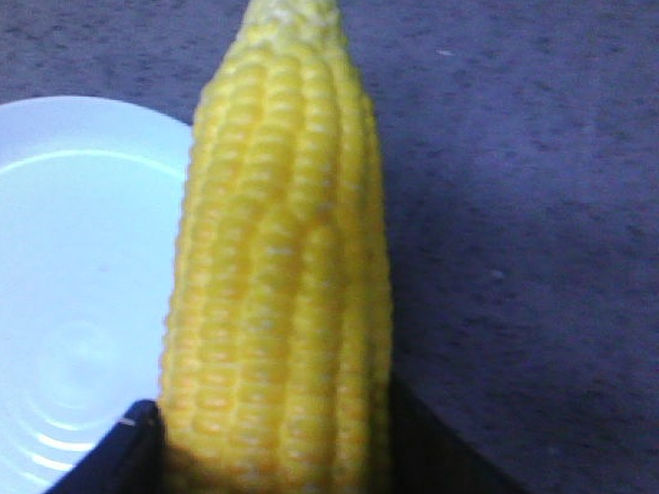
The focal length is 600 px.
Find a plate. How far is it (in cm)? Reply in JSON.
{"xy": [27, 223], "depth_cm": 22.8}
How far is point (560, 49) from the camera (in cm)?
22.3
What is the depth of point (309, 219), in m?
0.102
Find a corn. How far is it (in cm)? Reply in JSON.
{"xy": [276, 355], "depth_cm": 9.6}
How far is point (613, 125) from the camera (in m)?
0.216
